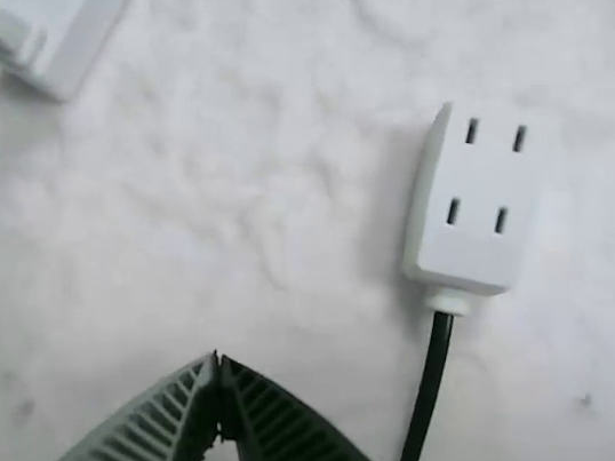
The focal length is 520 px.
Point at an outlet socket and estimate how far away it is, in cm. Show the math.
Pixel: (468, 203)
Opposite edges: (456, 289), (486, 118)
Apparent span = √((486 - 456)² + (289 - 118)²) = 174 px
True span ≈ 4.0 cm
Depth = focal length × true span / apparent span = 520 × 4.0 / 174 = 12.0 cm
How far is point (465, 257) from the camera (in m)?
0.119
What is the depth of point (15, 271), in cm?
15.6
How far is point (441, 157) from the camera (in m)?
0.121
